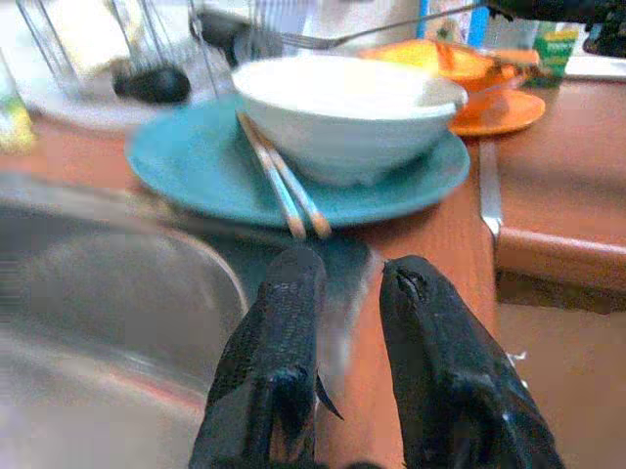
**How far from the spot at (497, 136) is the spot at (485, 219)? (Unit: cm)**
About 17.3 centimeters, straight-line.

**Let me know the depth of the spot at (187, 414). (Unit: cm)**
About 29.8 centimeters from the camera.

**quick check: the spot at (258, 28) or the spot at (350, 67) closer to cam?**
The spot at (350, 67) sits closer.

